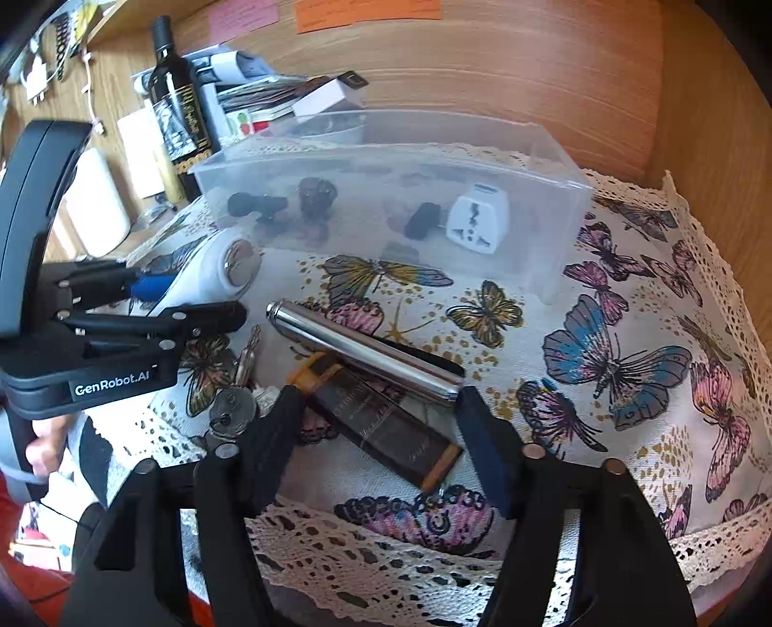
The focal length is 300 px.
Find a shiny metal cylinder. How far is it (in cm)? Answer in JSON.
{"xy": [430, 382], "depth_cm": 11.3}
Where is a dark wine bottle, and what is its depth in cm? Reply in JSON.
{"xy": [194, 142], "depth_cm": 26.4}
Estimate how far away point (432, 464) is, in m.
0.09
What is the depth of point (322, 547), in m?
0.08
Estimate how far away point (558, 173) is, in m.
0.13
